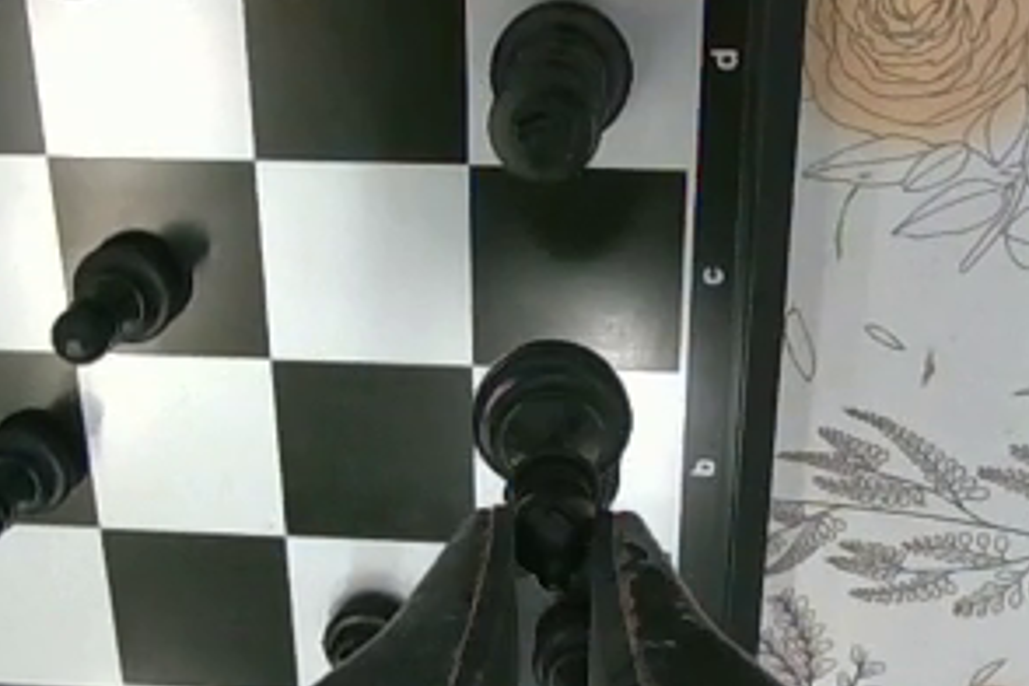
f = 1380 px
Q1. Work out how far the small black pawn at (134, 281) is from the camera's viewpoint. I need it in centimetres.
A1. 20.2 cm.

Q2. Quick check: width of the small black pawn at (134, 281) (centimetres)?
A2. 1.5 cm.

